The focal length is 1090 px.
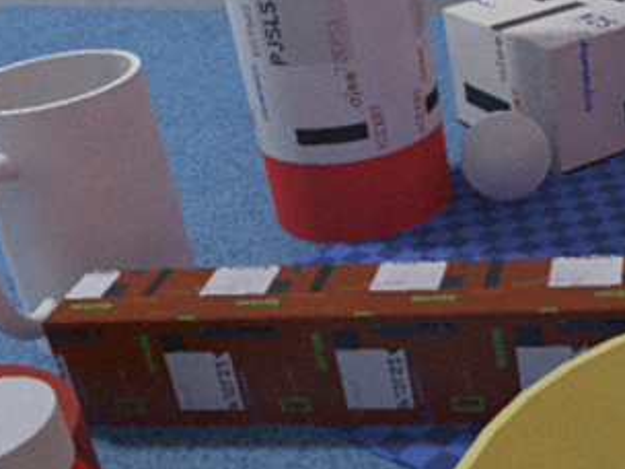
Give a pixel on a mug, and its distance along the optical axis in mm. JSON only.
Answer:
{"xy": [62, 182], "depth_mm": 430}

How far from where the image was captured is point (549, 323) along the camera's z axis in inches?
13.46

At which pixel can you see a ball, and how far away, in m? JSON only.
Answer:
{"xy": [504, 155], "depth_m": 0.492}

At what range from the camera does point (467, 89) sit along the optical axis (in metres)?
0.59

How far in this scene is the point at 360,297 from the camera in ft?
1.22

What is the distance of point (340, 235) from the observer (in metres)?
0.51

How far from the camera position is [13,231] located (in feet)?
1.46

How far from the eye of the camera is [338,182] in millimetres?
498
